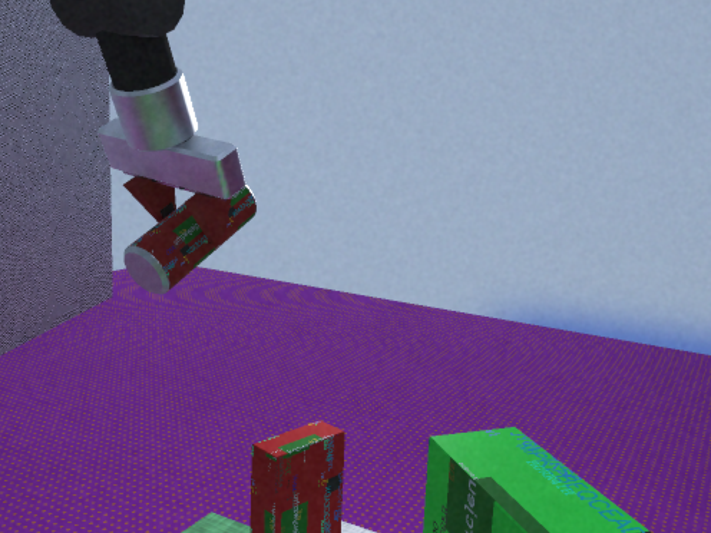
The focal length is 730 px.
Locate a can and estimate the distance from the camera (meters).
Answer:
(181, 245), 0.652 meters

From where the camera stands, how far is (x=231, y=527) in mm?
880

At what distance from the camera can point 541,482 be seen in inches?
15.22

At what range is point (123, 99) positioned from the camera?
0.578 metres

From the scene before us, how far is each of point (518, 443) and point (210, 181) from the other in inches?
12.99

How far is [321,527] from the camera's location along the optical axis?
0.740 metres

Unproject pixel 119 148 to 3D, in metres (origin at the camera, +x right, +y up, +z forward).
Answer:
(-0.210, 0.106, 0.651)

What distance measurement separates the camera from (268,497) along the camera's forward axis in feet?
2.277

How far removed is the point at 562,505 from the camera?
364 mm

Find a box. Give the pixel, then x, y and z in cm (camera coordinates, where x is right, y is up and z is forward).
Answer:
(297, 510), at (-5.6, -23.6, 71.1)

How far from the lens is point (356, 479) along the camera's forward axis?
284.7 cm

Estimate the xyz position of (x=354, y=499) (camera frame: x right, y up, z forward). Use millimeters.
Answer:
(-2, -854, 2698)

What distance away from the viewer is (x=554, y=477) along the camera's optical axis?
0.392m

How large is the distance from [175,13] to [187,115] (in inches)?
3.32
